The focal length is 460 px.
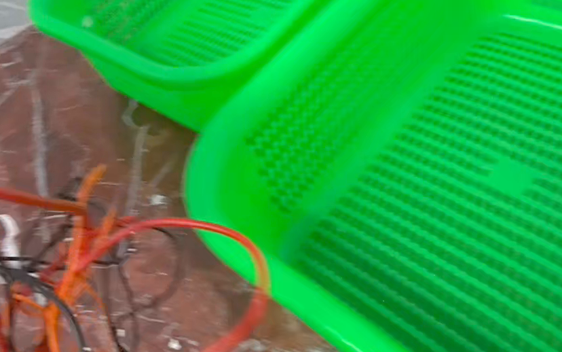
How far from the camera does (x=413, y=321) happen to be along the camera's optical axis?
0.273 meters

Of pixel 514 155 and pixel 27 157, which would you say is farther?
pixel 27 157

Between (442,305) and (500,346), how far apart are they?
0.037 m

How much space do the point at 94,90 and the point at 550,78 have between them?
419mm

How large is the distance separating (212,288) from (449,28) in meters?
0.278

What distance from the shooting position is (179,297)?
31.4 centimetres

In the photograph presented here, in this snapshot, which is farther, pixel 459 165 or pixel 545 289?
pixel 459 165

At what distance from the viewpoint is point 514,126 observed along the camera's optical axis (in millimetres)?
355

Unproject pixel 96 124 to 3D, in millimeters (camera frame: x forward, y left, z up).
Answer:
(450, 183, 46)

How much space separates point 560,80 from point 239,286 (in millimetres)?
286

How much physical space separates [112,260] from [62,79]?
0.839 feet

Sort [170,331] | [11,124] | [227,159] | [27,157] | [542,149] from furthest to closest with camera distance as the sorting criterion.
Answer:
[11,124] → [27,157] → [542,149] → [170,331] → [227,159]

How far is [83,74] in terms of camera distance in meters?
0.508

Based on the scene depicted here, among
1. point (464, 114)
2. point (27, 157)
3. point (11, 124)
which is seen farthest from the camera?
point (11, 124)

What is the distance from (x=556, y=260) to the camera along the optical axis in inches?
11.17

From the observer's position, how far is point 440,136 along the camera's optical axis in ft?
1.181

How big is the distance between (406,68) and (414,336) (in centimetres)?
19.9

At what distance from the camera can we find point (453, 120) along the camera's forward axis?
1.208 ft

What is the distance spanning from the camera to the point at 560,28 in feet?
1.327

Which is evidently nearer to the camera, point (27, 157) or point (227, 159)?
point (227, 159)

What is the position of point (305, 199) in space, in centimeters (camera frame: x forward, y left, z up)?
(33.0, -1.6, -1.8)

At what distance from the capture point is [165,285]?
0.323m

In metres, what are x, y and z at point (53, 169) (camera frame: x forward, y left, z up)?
(0.420, 0.214, 0.004)
